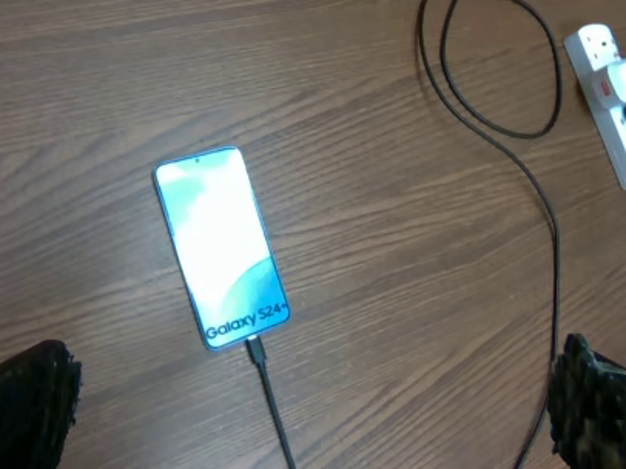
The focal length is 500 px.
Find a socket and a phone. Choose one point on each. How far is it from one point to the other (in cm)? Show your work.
Socket: pixel (592, 51), depth ≈ 60.3 cm
Phone: pixel (213, 215), depth ≈ 42.0 cm
Offset across the image ≈ 45.9 cm
Depth offset = 60.3 − 42.0 = 18.3 cm
Straight-line distance = √(offset across the image² + depth offset²) = √(45.9² + 18.3²) = 49.4 cm
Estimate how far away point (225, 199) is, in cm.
42.6
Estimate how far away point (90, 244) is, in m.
0.389
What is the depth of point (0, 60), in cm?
39.0
